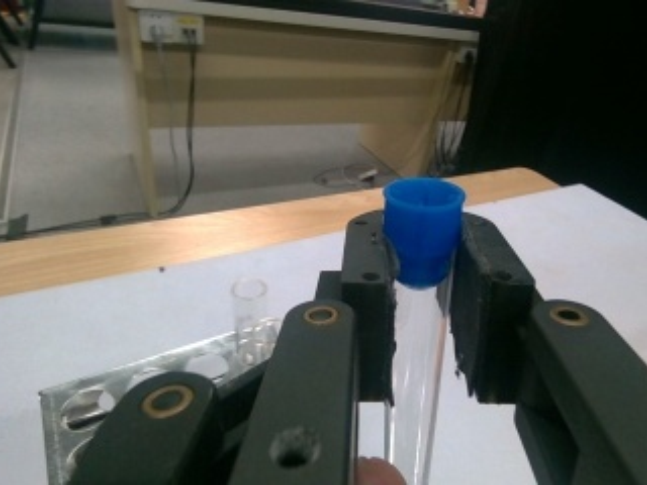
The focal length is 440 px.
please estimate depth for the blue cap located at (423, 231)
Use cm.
The blue cap located at (423, 231) sits 9.5 cm from the camera.

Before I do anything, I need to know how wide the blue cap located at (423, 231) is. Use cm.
To fit around the blue cap located at (423, 231), the fingers should spread 1.7 cm.

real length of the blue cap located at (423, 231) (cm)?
The maximum extent of the blue cap located at (423, 231) is roughly 2.6 cm.

